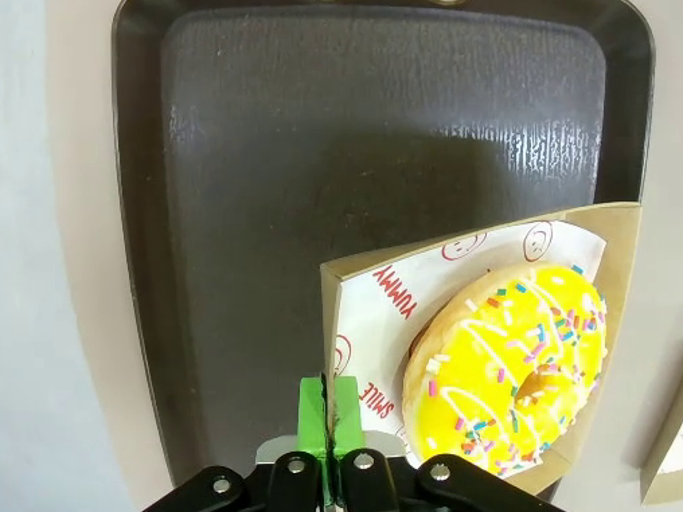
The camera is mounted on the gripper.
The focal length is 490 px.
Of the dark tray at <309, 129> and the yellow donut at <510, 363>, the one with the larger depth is the dark tray.
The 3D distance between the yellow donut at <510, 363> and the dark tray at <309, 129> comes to 16.8 cm.
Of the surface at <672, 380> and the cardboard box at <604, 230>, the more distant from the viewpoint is the surface at <672, 380>.
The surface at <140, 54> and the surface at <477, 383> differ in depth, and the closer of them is the surface at <477, 383>.
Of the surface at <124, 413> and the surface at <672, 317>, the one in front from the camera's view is the surface at <672, 317>.
